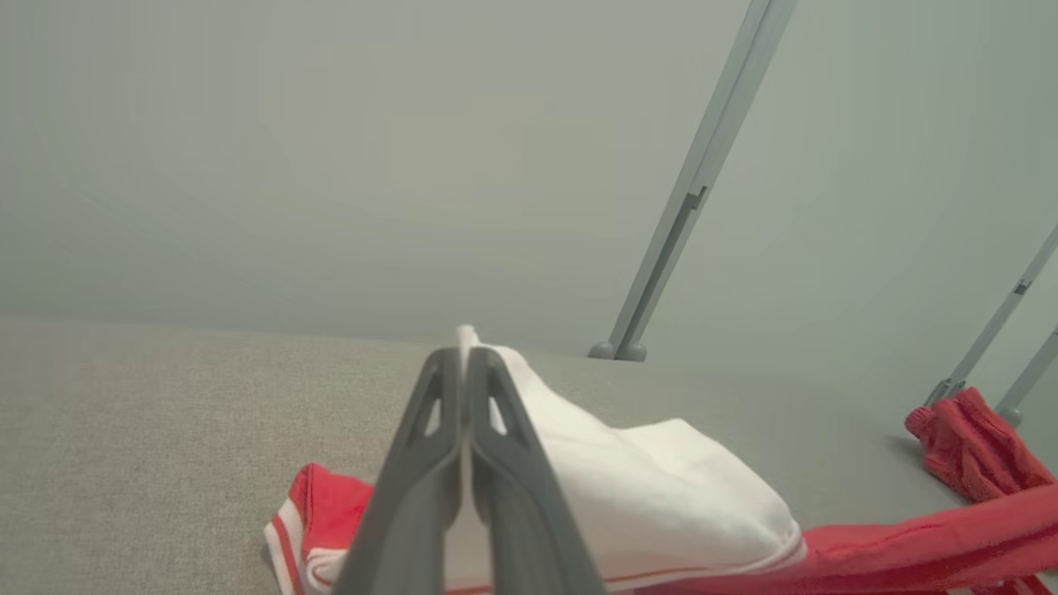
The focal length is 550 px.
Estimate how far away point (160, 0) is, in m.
0.473
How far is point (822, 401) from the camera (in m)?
0.534
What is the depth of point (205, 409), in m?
0.275
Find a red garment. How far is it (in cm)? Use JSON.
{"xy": [978, 457], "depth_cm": 42.0}
